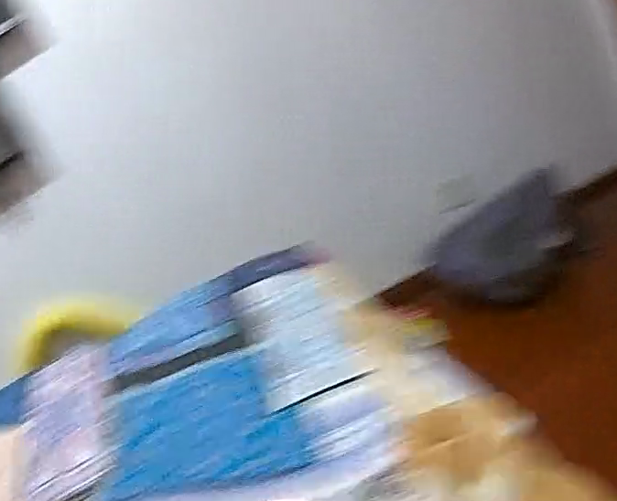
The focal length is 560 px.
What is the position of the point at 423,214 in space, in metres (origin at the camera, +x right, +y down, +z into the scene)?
(0.357, -0.122, 1.747)

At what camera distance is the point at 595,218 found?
1.737 metres

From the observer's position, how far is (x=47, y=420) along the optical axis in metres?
0.770

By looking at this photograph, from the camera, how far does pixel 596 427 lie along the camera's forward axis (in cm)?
100.9

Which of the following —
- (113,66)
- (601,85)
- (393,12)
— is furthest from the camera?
(601,85)

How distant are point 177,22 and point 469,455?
4.443 ft

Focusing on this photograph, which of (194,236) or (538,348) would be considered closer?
(538,348)

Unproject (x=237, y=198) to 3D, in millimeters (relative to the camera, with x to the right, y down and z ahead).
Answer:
(-195, -148, 1579)

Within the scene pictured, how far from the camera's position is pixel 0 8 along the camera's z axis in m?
1.220

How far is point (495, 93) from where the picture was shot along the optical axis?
171.3cm

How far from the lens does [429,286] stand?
5.782 ft

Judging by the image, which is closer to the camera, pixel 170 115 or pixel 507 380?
pixel 507 380

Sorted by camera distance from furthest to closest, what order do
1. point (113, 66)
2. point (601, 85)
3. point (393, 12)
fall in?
point (601, 85) > point (393, 12) > point (113, 66)

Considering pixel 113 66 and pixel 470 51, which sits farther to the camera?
pixel 470 51

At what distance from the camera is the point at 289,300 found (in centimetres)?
82.2

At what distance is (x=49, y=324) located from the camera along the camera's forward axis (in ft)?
4.890

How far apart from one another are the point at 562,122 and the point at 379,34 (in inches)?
28.23

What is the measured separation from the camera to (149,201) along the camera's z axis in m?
1.509

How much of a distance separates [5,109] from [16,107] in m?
0.049

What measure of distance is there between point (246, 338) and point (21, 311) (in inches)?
39.61

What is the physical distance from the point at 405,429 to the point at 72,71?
1.308 metres

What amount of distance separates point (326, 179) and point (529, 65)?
2.671 feet

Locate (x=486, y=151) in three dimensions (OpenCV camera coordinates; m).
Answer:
(0.570, -0.341, 1.751)
